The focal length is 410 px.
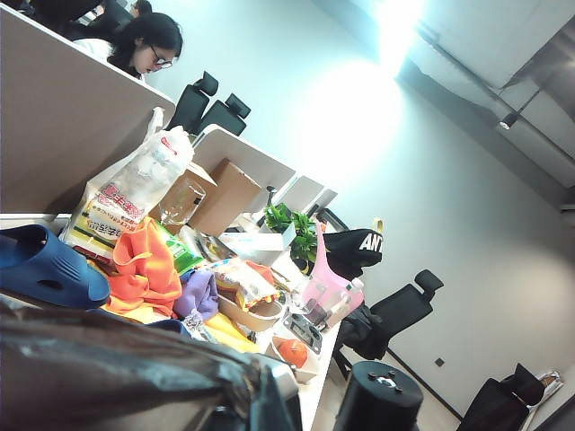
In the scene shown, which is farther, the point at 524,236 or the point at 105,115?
the point at 524,236

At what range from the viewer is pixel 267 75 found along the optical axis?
5131 mm

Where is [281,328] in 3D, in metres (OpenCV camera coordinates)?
(-0.039, 0.320, 1.167)

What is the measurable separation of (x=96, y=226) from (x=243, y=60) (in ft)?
15.86

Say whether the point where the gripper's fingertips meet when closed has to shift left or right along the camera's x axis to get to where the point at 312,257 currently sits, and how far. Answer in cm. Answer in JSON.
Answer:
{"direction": "right", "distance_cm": 7.4}

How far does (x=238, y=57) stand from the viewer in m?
5.17

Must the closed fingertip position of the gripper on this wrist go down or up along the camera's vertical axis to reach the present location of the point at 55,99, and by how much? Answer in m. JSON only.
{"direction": "up", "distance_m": 0.215}

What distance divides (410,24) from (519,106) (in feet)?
4.32

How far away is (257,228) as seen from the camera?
7.059 feet

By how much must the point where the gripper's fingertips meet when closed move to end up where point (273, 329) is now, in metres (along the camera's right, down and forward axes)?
(-0.051, 0.275, 1.037)

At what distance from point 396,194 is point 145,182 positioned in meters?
4.46

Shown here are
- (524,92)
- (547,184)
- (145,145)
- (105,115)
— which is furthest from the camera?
(547,184)

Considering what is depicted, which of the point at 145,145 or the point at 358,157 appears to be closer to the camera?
the point at 145,145

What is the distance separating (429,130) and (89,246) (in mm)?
4797

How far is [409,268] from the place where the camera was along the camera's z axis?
5.01 meters

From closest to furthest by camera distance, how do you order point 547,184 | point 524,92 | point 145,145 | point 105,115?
1. point 105,115
2. point 145,145
3. point 524,92
4. point 547,184

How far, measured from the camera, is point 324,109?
507.1 cm

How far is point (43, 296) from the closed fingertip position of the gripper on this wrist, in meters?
0.66

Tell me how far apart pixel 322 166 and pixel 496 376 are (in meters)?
3.28

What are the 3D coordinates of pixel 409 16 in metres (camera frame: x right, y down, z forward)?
(1.077, -1.891, 3.872)

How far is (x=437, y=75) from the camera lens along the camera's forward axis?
4.60m

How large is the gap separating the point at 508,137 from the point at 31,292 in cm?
523.6

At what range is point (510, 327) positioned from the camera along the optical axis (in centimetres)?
489.1

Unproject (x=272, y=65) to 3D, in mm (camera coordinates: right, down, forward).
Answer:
(-282, -1890, 5123)

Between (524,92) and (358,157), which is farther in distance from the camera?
(358,157)

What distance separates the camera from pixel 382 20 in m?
4.81

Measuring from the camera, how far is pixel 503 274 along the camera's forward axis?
192.77 inches
